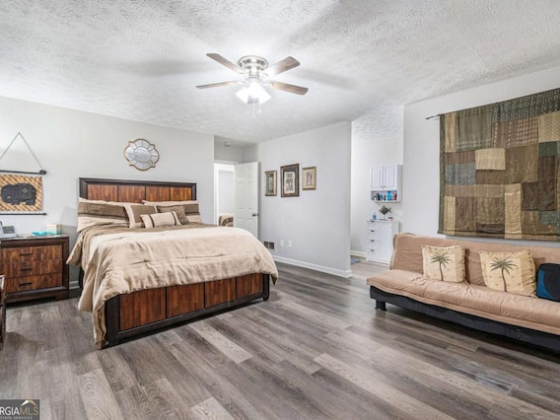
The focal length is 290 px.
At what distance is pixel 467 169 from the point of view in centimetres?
328

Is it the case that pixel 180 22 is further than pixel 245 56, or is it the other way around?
pixel 245 56

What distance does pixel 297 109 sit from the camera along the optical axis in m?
4.18

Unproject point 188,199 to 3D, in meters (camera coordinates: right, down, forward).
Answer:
(-1.62, -0.19, 5.30)

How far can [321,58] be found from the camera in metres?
2.71

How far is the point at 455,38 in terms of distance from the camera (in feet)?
7.70

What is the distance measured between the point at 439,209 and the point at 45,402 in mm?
4000

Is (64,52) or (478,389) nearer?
(478,389)

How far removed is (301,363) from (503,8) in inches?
116

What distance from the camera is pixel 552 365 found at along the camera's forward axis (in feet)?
6.84

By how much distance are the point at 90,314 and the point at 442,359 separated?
351cm

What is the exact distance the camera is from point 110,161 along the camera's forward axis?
467 centimetres

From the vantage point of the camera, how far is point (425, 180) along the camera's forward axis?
12.2ft

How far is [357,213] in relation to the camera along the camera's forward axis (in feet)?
22.7

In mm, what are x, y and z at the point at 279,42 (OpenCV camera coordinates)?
(0, -1414, 2457)

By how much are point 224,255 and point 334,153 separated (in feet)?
8.90

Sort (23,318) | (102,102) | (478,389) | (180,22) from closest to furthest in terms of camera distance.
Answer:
(478,389)
(180,22)
(23,318)
(102,102)

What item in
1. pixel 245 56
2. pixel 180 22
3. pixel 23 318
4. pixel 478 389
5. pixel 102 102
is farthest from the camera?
pixel 102 102

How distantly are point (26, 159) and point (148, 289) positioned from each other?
290 cm

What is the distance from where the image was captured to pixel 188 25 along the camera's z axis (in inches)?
88.4

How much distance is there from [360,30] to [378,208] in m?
4.69

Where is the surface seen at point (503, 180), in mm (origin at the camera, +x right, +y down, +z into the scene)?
(2427, -317, 3036)
